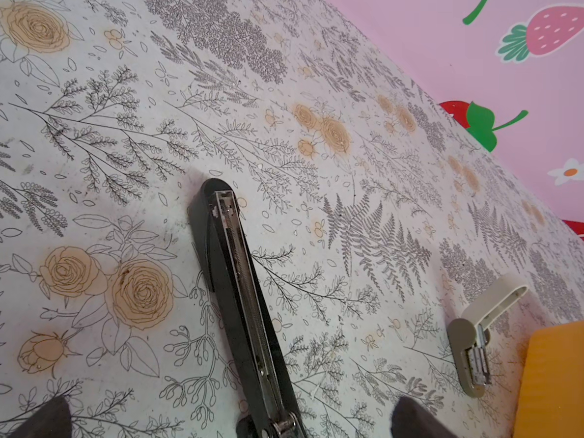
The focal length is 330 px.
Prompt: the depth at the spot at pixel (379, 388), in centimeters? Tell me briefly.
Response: Somewhere near 27.6 centimeters.

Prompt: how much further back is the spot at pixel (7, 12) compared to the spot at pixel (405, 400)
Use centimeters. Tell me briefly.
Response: The gap is 9.4 centimeters.

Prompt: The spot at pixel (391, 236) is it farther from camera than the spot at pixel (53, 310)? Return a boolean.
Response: true

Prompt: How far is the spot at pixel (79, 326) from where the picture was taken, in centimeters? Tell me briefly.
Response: 15.5 centimeters, roughly.

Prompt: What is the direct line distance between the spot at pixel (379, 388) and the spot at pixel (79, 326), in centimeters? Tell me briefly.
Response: The distance is about 22.8 centimeters.

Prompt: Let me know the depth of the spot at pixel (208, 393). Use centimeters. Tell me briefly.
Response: About 18.8 centimeters.

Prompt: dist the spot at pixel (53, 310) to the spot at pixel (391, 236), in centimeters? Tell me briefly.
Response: Best guess: 31.2 centimeters.

